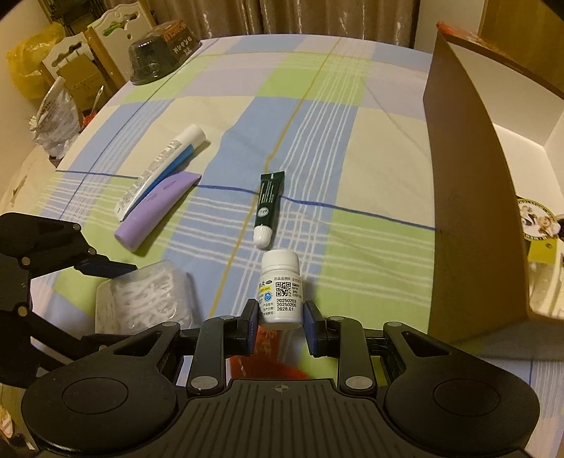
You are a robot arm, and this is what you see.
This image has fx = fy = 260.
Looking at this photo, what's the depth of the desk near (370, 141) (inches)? roughly 10.7 in
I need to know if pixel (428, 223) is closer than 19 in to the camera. yep
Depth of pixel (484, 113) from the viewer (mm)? roughly 118 mm
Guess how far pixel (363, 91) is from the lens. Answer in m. roughly 0.320 m
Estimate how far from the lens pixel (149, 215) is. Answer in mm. roughly 231 mm
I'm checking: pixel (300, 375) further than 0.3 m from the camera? nope
